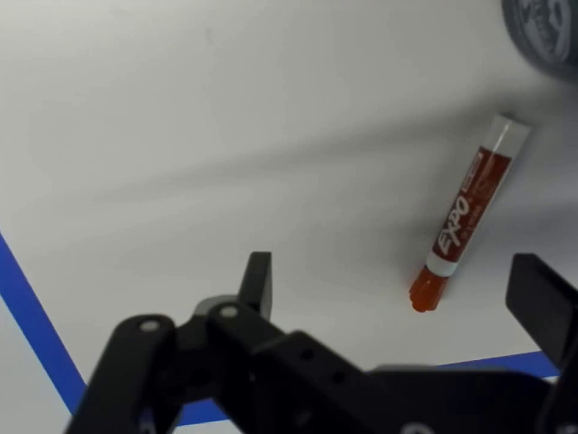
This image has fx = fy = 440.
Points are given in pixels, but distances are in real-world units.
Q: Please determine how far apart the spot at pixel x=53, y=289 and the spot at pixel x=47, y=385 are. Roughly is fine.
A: 3in.
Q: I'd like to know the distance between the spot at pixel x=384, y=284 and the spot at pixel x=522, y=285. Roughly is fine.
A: 5in.
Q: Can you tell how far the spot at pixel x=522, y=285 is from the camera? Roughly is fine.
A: 6in.
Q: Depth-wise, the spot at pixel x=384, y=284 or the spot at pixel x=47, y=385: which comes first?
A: The spot at pixel x=384, y=284.
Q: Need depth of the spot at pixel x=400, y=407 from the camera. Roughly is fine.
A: 3in.
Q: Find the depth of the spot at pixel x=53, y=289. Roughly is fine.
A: 12in.
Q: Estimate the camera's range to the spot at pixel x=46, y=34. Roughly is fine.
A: 9in.
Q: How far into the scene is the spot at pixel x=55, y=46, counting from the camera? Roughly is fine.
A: 9in.
